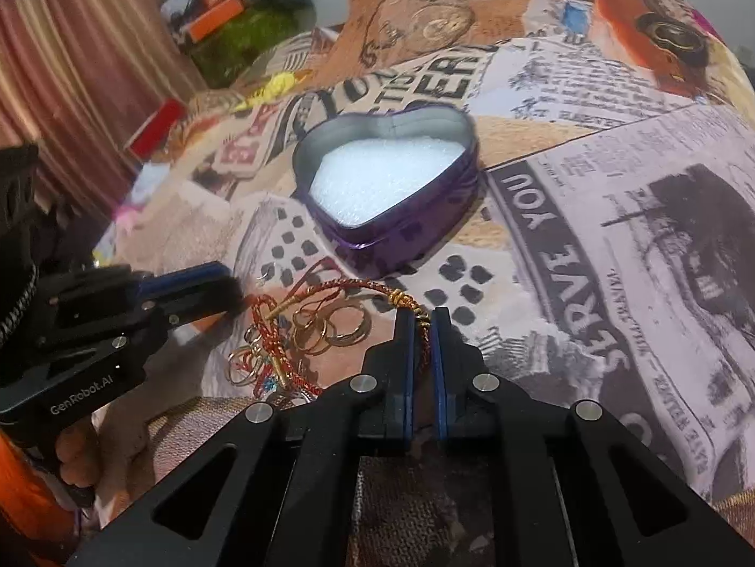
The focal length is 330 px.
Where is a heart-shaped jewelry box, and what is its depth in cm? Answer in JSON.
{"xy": [398, 236], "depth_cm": 14.2}
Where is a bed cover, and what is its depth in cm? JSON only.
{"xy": [639, 258], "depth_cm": 12.5}
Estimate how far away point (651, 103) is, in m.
0.19
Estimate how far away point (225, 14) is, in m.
1.08
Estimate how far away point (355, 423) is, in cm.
6.7
